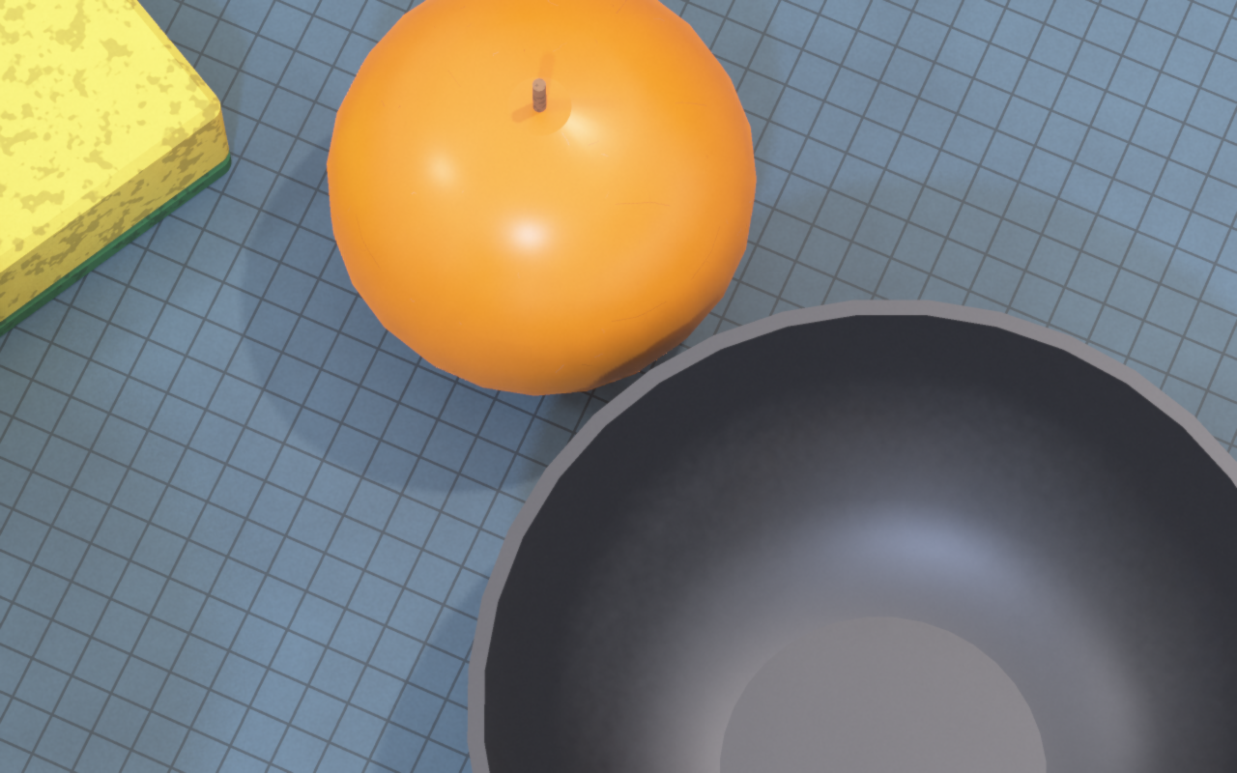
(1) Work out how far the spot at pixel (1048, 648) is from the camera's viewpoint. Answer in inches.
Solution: 34.9
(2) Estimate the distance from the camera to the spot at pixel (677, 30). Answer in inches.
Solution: 34.2
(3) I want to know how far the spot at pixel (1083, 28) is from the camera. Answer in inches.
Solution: 36.8
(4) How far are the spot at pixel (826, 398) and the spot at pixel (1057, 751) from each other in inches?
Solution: 3.2
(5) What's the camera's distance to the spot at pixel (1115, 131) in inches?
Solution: 36.5
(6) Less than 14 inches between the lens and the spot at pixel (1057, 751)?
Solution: Nope
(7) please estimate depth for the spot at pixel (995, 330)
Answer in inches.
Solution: 33.8
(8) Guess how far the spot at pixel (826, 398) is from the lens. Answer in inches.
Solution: 34.5
